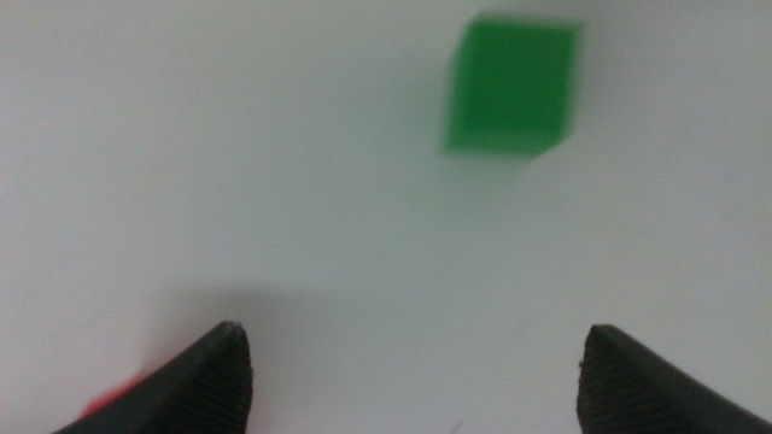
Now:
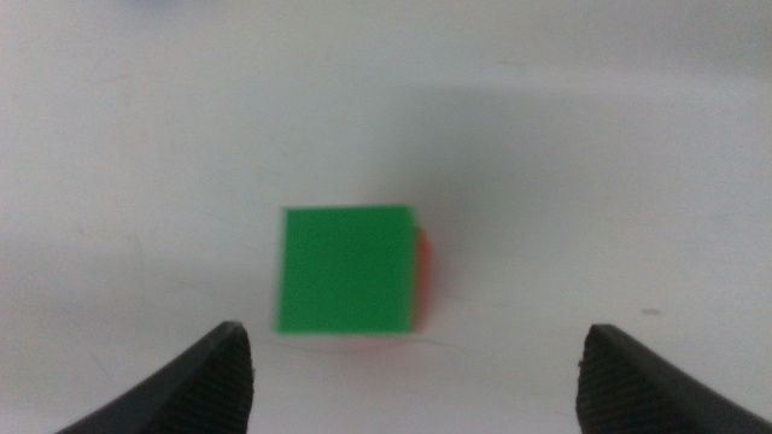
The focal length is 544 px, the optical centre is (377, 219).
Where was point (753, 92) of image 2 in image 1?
[564, 186]
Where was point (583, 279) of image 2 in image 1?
[395, 391]
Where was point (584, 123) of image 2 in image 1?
[398, 222]
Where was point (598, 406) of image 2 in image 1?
on the gripper
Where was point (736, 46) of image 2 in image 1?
hidden
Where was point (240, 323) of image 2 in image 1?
on the gripper
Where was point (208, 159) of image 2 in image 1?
out of view
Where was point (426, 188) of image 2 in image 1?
[232, 299]
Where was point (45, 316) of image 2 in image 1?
out of view
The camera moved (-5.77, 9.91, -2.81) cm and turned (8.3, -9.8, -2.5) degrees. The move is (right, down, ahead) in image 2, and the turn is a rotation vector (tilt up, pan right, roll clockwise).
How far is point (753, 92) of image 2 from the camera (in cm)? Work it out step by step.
Match in image 1: (564, 186)
Lens distortion: small
With the camera's turn undone = (564, 186) rotated by (-8.3, 9.8, 2.5) degrees = (676, 277)
Disparity in y = 277 - 92 = 185 px
Pixels from centre = 277 - 219 = 58 px
Depth = (focal length * move down - pixels from centre * move ahead) / disparity = (544 * 9.91 - 58 * (-2.81)) / 185 = (5391.04 - (-162.98)) / 185 = 5554.02 / 185 = 30.0 cm
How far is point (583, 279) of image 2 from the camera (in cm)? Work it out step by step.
Match in image 1: (395, 391)
Lens distortion: small
With the camera's turn undone = (395, 391) rotated by (-8.3, 9.8, 2.5) degrees = (484, 490)
Disparity in y = 490 - 279 = 211 px
Pixels from centre = 490 - 219 = 271 px
Depth = (focal length * move down - pixels from centre * move ahead) / disparity = (544 * 9.91 - 271 * (-2.81)) / 211 = (5391.04 - (-761.51)) / 211 = 6152.55 / 211 = 29.2 cm
